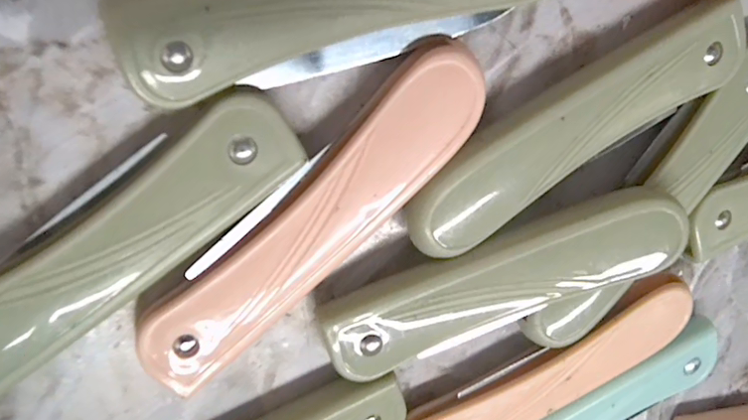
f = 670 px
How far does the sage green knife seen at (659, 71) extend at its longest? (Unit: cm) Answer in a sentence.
It measures roughly 9.9cm.
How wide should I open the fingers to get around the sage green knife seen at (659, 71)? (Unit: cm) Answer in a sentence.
That'd be about 2.0cm.
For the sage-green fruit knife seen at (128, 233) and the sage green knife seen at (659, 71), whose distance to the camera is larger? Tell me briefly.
The sage green knife, I'd say.
